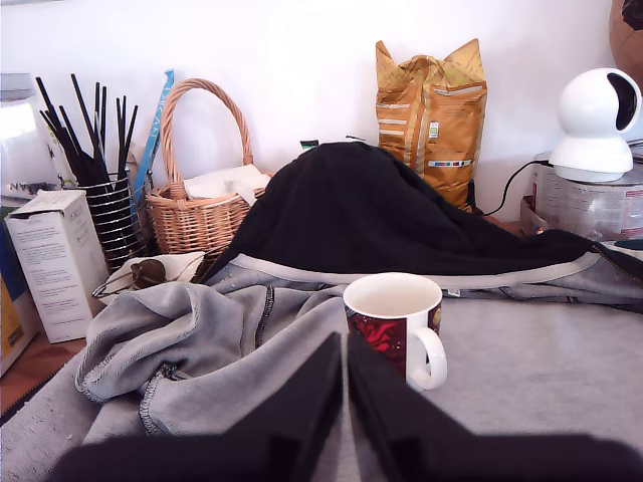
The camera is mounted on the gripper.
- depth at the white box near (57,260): 489 millimetres
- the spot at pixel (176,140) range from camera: 732 millimetres
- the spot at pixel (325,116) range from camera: 702 millimetres
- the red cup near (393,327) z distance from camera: 361 millimetres
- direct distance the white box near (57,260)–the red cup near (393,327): 367 millimetres
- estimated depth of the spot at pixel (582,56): 655 millimetres
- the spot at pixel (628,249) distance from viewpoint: 484 millimetres
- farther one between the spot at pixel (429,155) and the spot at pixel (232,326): the spot at pixel (429,155)
